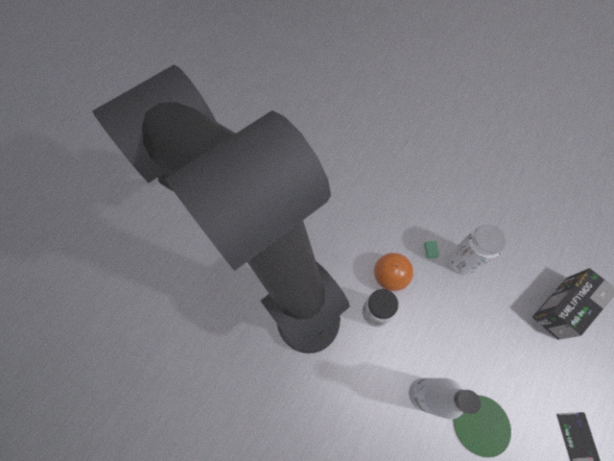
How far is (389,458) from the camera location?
0.651 m

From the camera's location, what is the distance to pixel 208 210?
0.266 m

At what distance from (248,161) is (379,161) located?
2.219ft

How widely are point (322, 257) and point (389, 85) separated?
1.789ft

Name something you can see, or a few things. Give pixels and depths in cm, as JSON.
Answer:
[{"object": "jar", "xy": [478, 249], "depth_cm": 66.1}, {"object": "block", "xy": [431, 250], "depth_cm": 78.5}, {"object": "box", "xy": [575, 304], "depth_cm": 67.4}]

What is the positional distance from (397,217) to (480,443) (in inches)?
18.72

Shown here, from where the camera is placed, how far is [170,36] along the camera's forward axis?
3.653ft

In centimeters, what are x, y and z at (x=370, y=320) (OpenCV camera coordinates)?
(12.7, 17.8, 69.9)

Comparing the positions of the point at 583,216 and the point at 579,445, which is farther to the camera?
the point at 583,216

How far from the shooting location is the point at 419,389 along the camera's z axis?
0.620 meters

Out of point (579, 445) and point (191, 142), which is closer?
point (191, 142)

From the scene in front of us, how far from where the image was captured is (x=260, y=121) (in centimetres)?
30.1

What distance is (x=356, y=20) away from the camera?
110.6 cm

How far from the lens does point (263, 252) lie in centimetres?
34.4

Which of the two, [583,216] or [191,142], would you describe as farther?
[583,216]

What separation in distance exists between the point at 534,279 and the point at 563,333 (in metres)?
0.123

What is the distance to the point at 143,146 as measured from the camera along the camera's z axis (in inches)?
15.48

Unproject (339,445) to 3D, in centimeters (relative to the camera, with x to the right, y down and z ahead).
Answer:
(6.1, 40.4, 66.3)
